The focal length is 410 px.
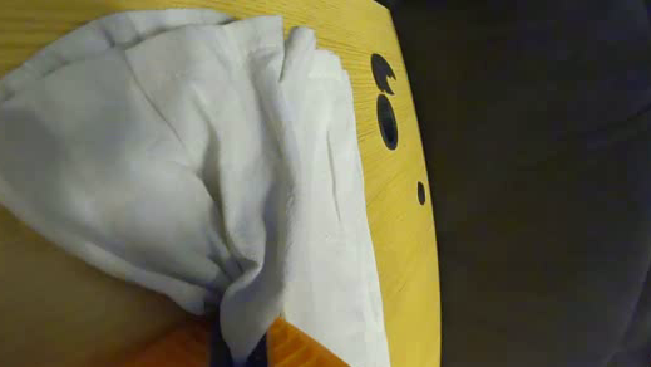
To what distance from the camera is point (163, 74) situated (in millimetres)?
120

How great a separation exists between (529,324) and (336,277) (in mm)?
392

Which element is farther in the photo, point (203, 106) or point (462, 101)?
point (462, 101)

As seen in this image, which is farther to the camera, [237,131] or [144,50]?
[237,131]

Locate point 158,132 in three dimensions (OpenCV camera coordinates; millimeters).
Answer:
(-52, -18, 117)

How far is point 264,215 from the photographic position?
158mm

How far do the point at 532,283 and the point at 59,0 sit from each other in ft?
1.773

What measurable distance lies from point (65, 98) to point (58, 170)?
23mm

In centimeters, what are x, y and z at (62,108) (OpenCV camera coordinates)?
(-7.2, -2.2, 9.1)

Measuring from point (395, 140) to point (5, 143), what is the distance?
1.193 ft

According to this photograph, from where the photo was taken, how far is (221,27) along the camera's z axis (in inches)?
5.89

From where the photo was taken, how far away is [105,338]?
10.2 cm

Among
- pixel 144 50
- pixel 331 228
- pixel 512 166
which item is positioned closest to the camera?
pixel 144 50

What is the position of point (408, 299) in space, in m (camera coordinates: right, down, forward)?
(0.092, 0.141, 0.410)

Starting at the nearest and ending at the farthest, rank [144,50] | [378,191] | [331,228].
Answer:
[144,50] → [331,228] → [378,191]

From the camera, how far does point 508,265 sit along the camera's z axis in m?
0.471

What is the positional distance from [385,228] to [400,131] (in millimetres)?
133

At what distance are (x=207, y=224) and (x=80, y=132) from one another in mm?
54

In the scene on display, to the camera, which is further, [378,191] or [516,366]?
[516,366]

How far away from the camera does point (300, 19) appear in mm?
240

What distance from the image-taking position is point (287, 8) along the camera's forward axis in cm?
22.6

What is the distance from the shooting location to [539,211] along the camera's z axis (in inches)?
16.71

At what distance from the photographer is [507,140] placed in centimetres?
43.4
